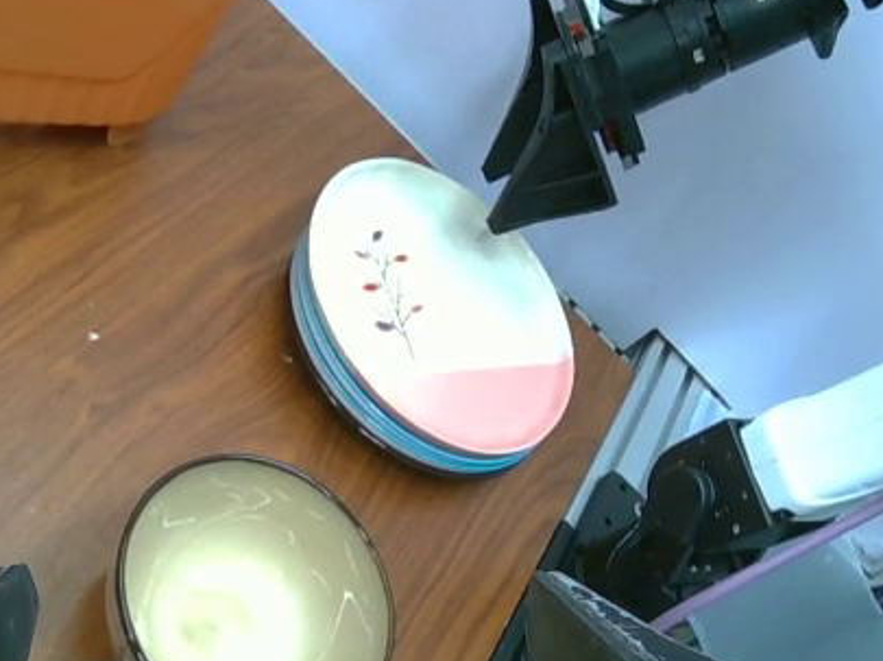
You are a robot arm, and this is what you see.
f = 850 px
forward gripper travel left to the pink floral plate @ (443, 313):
34.0 cm
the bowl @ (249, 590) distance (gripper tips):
27.2 cm
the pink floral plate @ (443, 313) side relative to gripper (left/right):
Right
